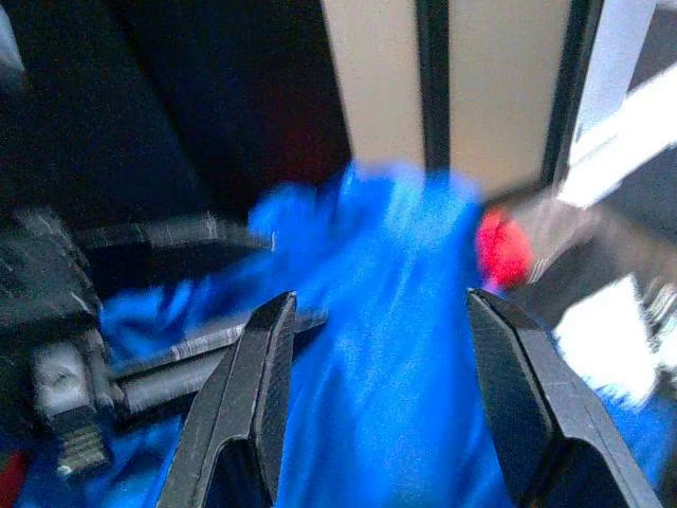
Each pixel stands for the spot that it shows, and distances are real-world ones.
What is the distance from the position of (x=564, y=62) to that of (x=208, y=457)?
1.156 meters

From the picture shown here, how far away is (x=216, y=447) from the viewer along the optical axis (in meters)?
0.065

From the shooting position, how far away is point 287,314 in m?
0.100

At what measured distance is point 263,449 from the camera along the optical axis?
0.233 feet

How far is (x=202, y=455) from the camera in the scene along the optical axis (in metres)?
0.064

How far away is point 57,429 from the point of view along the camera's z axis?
106 millimetres

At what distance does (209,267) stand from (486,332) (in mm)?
121

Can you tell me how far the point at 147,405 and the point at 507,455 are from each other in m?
0.094

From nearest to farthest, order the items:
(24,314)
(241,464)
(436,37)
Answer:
(241,464) → (24,314) → (436,37)

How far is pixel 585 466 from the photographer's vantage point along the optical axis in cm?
6.6

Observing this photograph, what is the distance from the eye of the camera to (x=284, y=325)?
0.312ft

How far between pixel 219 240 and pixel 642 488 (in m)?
0.151

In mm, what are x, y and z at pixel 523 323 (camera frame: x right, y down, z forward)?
(39, 16, 91)

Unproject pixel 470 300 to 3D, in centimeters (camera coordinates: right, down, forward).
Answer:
(3.3, 1.3, 10.9)

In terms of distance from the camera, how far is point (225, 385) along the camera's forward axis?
7.6 cm

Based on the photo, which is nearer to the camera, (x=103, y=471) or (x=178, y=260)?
(x=103, y=471)

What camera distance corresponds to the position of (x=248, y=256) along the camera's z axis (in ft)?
0.608

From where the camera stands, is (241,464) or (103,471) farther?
(103,471)

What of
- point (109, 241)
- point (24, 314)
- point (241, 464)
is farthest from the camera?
point (109, 241)

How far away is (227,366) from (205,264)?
104 millimetres

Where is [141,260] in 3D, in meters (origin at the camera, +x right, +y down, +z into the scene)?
(-0.077, 0.004, 0.166)

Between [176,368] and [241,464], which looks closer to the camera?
[241,464]

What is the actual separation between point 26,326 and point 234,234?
83 millimetres
